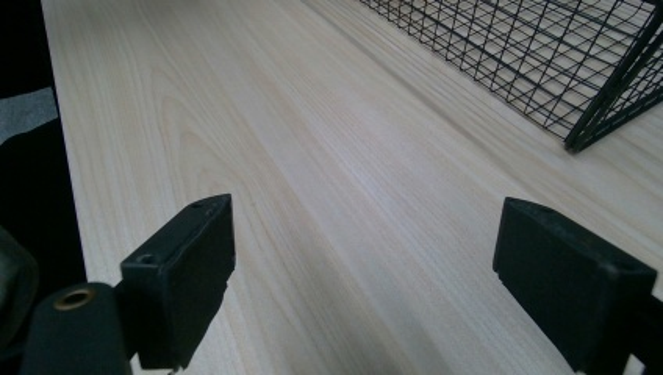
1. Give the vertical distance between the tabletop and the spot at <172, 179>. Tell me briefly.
Measured up from the tabletop, the spot at <172, 179> is at 0.0 cm.
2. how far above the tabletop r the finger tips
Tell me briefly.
The tool tip's height over the tabletop is 5.2 cm.
